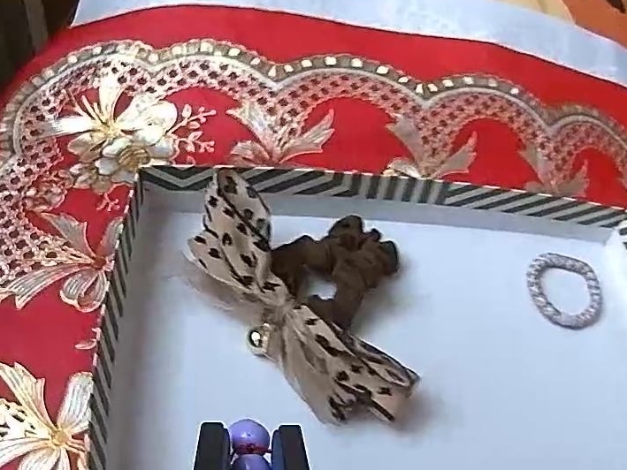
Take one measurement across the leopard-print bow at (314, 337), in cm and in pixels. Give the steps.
Physical size: about 13.8 cm
Edges: (203, 212), (388, 420)
Apparent size = sqrt((388 - 203)^2 + (420 - 212)^2) = 278 px
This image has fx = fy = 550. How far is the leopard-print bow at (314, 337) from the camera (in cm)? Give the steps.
Depth = focal length * physical size / apparent size = 550 * 13.8 / 278 = 27.3 cm
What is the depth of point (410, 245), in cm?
31.4
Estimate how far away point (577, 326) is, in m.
0.292
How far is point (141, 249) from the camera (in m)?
0.285
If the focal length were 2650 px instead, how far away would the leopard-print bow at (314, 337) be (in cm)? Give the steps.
Depth = focal length * physical size / apparent size = 2650 * 13.8 / 278 = 131.5 cm
